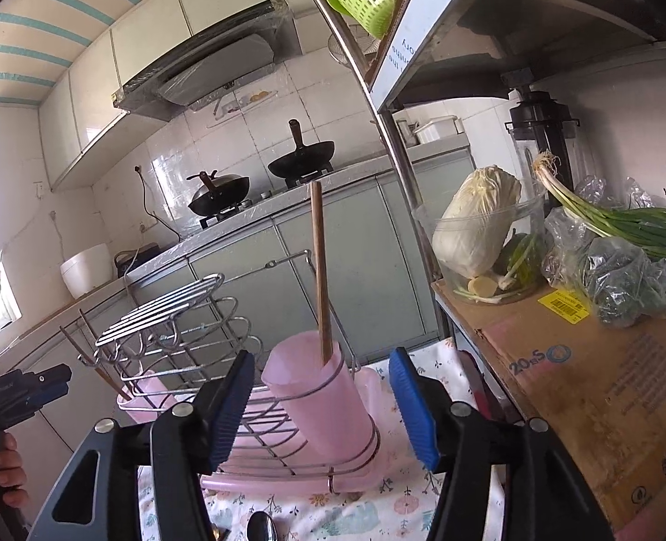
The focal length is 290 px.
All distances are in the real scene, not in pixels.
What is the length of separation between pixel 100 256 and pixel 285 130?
47.11 inches

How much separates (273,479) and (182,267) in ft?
3.300

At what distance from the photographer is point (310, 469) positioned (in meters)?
0.229

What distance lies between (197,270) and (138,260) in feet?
1.598

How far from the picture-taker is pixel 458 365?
31.4 centimetres

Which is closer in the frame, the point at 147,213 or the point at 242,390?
the point at 242,390

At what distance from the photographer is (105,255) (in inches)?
45.06

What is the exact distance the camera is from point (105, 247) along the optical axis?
45.77 inches

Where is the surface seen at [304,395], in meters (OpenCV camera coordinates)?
(-0.018, 0.081, 0.171)

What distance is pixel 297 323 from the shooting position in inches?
43.80

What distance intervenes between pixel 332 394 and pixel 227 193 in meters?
1.168

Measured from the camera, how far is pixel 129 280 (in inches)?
41.39

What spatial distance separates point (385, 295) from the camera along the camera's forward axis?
107.3 cm

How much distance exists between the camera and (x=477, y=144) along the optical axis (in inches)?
32.69

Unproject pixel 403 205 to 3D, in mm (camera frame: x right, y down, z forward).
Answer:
(248, -230, 968)

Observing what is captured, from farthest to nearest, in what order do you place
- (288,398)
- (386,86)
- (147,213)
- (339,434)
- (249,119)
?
(147,213)
(249,119)
(386,86)
(339,434)
(288,398)

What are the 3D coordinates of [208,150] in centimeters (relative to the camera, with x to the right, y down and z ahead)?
(-70.6, -69.6, 141.9)

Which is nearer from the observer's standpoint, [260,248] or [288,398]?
[288,398]

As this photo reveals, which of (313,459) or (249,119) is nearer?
(313,459)

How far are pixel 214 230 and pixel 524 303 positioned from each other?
987 millimetres

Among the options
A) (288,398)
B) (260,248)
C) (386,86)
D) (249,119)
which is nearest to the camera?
(288,398)

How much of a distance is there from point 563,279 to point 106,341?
531 mm

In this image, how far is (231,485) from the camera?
237 millimetres
